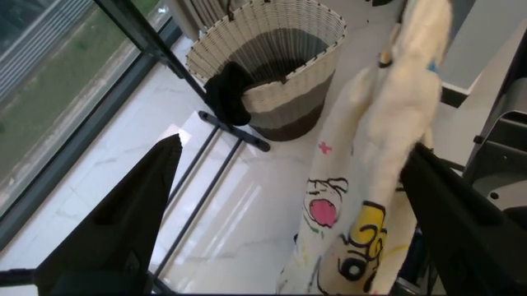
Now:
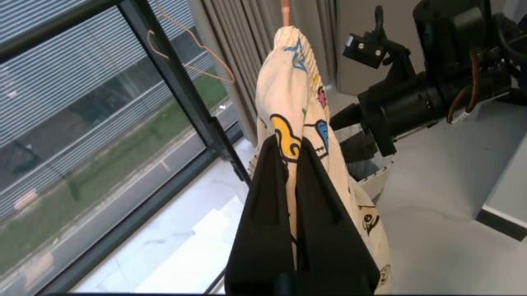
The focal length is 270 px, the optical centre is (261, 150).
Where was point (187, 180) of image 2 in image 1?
[127, 92]
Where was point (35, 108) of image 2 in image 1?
out of view
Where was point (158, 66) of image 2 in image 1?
out of view
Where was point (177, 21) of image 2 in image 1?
out of view
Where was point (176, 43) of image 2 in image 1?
out of view
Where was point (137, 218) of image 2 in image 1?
[79, 140]
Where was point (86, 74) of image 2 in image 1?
out of view
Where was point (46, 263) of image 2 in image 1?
out of view
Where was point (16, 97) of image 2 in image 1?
out of view
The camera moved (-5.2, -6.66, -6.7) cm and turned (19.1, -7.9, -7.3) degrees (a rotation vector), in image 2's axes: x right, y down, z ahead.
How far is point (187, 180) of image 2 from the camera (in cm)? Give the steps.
Same point in image 1: (127, 92)
Lens distortion: small
With the camera's turn undone = (127, 92) rotated by (-19.1, 7.9, 7.3) degrees = (175, 171)
Parallax in x = 175 - 187 = -12 px
Pixels from centre = 175 - 261 = -86 px
Depth = (focal length * move right - pixels from centre * move ahead) / parallax = (270 * (-5.2) - (-86) * (-6.7)) / (-12) = (-1404 - 576.2) / (-12) = -1980.2 / (-12) = 165.0 cm
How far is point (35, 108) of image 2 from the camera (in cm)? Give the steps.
Same point in image 1: out of view, so can't triangulate
Depth ~ 108.2 cm
